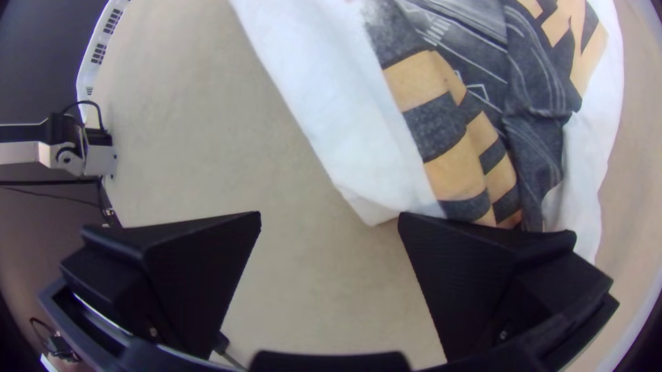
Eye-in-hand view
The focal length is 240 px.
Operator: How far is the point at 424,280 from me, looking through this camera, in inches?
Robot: I'd say 3.2 inches.
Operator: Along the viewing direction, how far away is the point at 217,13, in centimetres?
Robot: I'd say 20.0 centimetres.
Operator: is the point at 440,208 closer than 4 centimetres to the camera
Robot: No
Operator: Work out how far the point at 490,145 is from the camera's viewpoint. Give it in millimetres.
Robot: It's 89 millimetres away.
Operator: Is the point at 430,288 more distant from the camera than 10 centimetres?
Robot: No
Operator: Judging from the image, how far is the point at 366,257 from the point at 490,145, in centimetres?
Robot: approx 11.2 centimetres
